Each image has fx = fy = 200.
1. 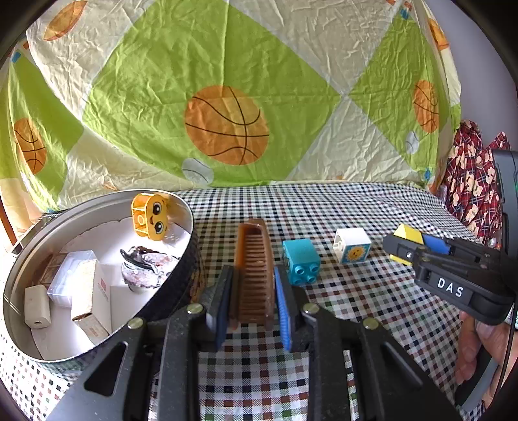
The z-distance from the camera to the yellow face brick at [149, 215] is 22.4 cm.
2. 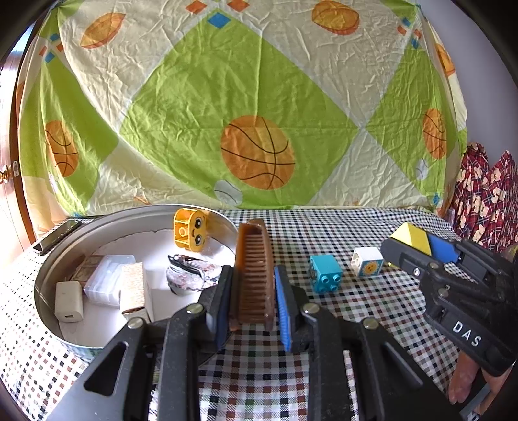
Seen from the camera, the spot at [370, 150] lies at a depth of 39.5 cm.
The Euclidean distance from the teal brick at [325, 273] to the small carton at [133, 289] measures 20.6 cm.
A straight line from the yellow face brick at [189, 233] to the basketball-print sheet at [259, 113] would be 26.2 cm long.
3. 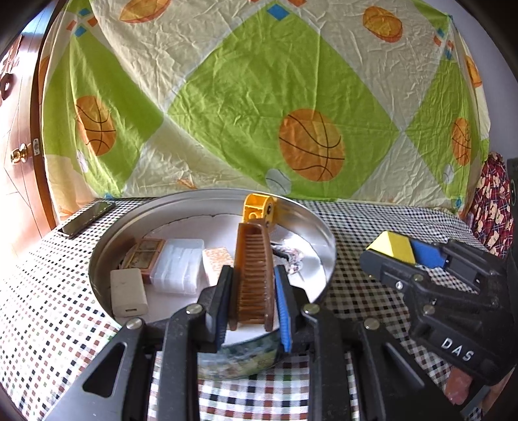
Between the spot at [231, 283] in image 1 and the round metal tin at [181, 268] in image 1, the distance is 4.6 cm.
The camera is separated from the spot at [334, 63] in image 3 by 31.2 cm.
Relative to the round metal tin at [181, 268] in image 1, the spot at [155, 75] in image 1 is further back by 10.9 cm.
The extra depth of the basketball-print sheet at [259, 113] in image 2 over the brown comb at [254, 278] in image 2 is 22.8 cm.
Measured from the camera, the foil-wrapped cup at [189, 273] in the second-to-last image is 20.0 cm away.
